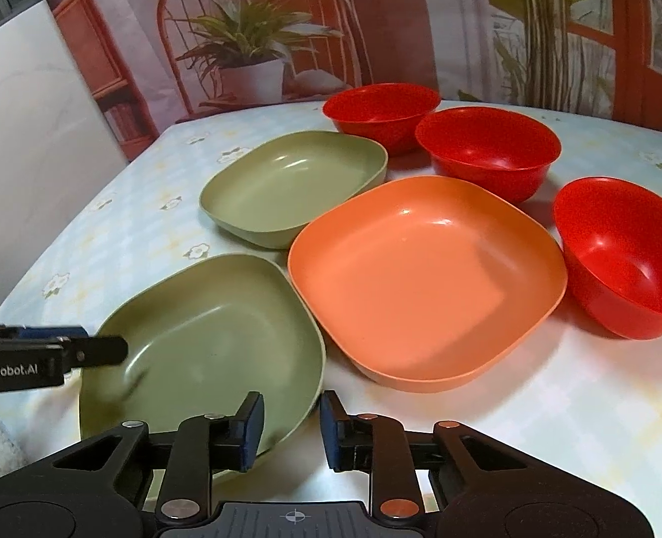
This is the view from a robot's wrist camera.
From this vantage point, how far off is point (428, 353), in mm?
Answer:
194
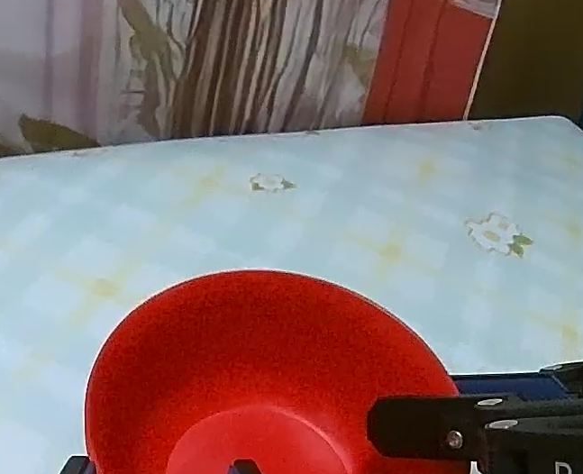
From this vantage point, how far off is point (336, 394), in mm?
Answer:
222
